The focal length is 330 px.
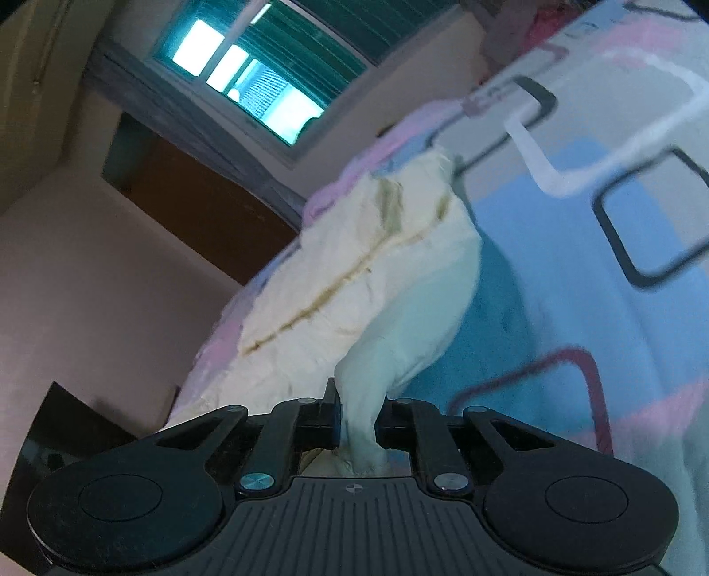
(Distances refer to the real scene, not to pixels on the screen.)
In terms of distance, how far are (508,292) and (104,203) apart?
3.021m

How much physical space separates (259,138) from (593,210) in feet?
6.985

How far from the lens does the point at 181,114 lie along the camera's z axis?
5.369 feet

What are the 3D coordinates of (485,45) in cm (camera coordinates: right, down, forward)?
(63.9, -129.0, 115.7)

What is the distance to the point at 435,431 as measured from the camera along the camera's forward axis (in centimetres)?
7.7

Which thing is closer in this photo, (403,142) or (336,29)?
(403,142)

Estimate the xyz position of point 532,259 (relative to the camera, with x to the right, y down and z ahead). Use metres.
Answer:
(0.139, -0.037, 0.230)

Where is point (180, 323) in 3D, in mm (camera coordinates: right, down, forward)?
(-1357, 130, 2299)

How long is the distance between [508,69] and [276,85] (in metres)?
1.701

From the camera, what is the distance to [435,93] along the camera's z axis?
5.093 feet

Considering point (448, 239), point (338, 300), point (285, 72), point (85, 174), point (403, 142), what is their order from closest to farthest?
point (448, 239) < point (338, 300) < point (403, 142) < point (285, 72) < point (85, 174)

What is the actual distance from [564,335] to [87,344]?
8.269 ft

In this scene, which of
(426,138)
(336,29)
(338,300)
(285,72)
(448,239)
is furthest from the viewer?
(285,72)

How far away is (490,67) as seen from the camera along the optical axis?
3.849 feet

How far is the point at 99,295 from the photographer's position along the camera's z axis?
6.172 ft

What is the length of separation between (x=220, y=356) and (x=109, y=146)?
2424 mm

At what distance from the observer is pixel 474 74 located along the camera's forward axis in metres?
1.428

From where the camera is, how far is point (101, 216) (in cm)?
204.3

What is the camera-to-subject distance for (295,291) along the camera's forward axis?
1.809 feet

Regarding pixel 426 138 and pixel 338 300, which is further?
pixel 426 138

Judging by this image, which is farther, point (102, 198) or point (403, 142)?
point (102, 198)

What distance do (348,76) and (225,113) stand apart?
2.726 ft

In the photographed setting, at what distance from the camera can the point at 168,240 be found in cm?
244.2
